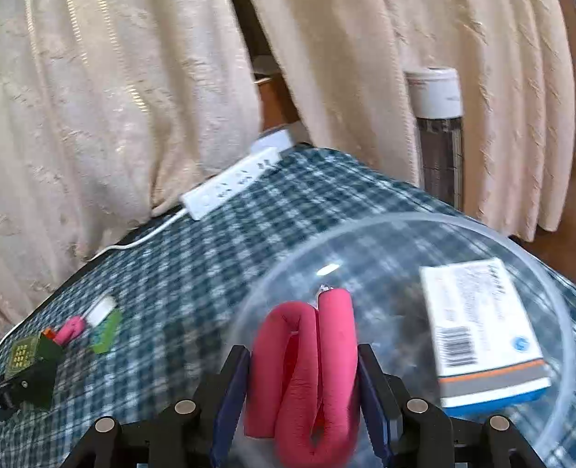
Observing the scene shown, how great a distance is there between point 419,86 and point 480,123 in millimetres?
305

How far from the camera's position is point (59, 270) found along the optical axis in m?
0.492

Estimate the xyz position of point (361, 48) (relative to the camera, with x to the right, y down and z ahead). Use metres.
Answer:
(0.116, -0.320, 0.398)

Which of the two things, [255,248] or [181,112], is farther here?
[181,112]

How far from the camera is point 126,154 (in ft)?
1.365

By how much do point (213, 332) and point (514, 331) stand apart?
0.760 ft

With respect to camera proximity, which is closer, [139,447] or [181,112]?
[139,447]

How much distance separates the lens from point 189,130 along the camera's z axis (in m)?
0.480

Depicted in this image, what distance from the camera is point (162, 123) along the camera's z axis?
46.0cm

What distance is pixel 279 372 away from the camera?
103 millimetres

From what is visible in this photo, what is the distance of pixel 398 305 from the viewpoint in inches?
7.64

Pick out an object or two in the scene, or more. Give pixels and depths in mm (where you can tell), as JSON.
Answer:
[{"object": "clear bowl", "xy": [552, 318]}, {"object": "folded red foam roller", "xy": [309, 383], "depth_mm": 95}]

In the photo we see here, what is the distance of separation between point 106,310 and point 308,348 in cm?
31.4

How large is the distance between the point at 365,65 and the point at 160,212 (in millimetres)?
452

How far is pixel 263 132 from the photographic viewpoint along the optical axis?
551 mm

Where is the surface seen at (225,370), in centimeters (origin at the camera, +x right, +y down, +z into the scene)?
(-2.3, 4.8, 9.2)

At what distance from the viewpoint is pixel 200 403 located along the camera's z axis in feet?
0.241
